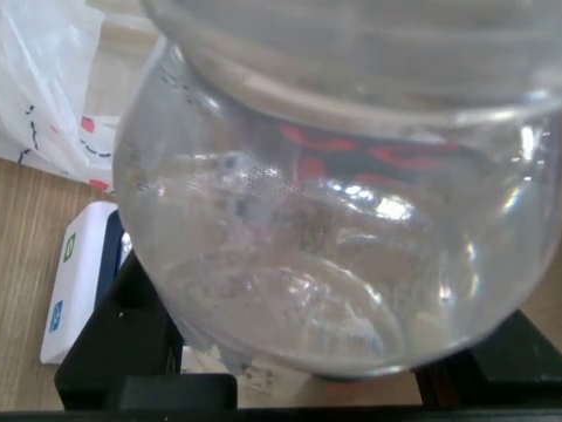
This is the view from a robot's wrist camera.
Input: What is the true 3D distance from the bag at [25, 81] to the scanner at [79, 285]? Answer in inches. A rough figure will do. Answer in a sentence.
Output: The 3D distance between the bag at [25, 81] and the scanner at [79, 285] comes to 5 in.
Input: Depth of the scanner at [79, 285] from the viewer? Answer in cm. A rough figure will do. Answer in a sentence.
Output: The scanner at [79, 285] is at a depth of 22 cm.
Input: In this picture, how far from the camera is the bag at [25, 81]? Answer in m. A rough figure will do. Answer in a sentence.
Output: The camera is separated from the bag at [25, 81] by 0.21 m.
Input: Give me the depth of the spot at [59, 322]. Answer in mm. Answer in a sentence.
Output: The distance between the lens and the spot at [59, 322] is 218 mm.
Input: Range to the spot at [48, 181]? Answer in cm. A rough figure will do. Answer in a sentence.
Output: The spot at [48, 181] has a depth from the camera of 28 cm.
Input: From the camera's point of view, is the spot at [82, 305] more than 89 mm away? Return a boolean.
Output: true
